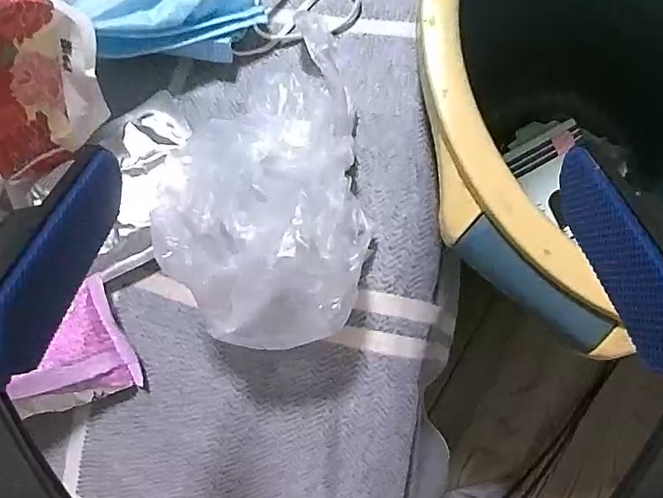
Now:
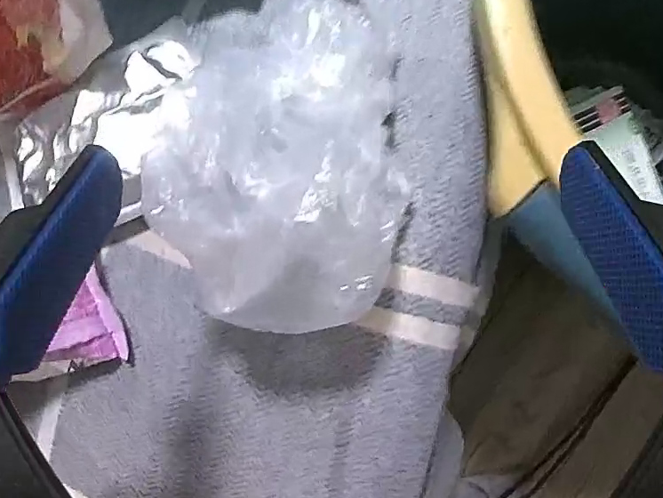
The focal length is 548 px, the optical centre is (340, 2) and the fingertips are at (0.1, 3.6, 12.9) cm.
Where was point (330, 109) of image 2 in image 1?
[301, 166]
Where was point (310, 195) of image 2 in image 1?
[288, 235]
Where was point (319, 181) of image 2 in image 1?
[295, 224]
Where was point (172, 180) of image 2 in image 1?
[177, 230]
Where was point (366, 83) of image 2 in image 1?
[330, 141]
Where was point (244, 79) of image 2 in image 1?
[230, 145]
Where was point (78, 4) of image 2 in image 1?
[80, 85]
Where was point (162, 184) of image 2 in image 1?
[168, 234]
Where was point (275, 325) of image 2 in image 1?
[266, 342]
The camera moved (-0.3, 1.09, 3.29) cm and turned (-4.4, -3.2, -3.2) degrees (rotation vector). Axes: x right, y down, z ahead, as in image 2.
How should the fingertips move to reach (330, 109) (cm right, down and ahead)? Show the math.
Same point in image 1: (301, 166)
Lens distortion: too large to triangulate
Depth ~ 15.0 cm
Right of the camera = (x - centre x) * depth / focal length = (330 - 340) * 15.0 / 548 = -0.3 cm
Down from the camera = (y - centre y) * depth / focal length = (109 - 2) * 15.0 / 548 = 2.9 cm
Offset = (right, down, depth) - fingertips = (-0.3, 2.9, 15.0) - (0.1, 3.6, 12.9) = (-0.4, -0.7, 2.1) cm
If I closed now, would that point be between the fingertips? no
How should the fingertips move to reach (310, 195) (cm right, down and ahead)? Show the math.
Same point in image 1: (288, 235)
Lens distortion: too large to triangulate
Depth ~ 12.7 cm
Right of the camera ~ -0.7 cm
Down from the camera ~ 4.7 cm
Offset = (right, down, depth) - fingertips = (-0.7, 4.7, 12.7) - (0.1, 3.6, 12.9) = (-0.8, 1.1, -0.2) cm
If I closed now, would that point be between the fingertips? yes
